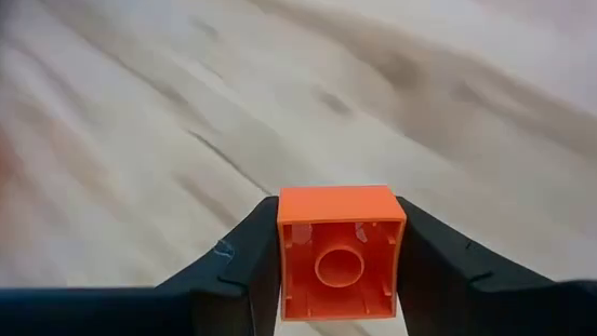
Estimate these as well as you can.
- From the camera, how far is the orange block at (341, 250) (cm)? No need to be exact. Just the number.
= 9
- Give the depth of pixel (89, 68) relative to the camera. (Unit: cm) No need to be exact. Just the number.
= 39
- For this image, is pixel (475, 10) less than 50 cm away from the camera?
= Yep
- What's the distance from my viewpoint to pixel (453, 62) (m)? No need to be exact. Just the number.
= 0.21
